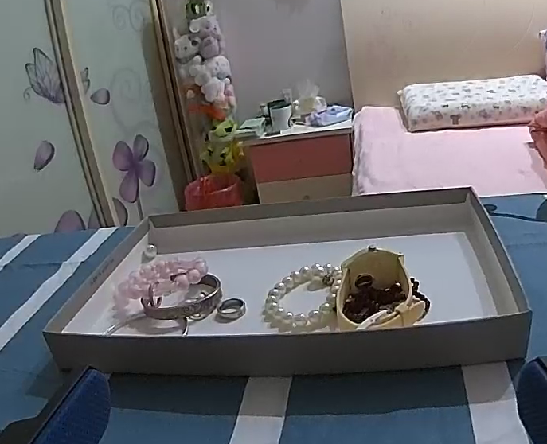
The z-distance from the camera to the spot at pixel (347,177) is 6.9 ft.
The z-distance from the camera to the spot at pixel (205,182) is 7.4 ft.
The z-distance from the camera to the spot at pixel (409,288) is 1.0 ft.
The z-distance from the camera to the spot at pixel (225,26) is 7.5 ft.
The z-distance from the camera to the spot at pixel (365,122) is 6.7 ft.
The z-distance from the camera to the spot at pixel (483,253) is 1.2 ft.
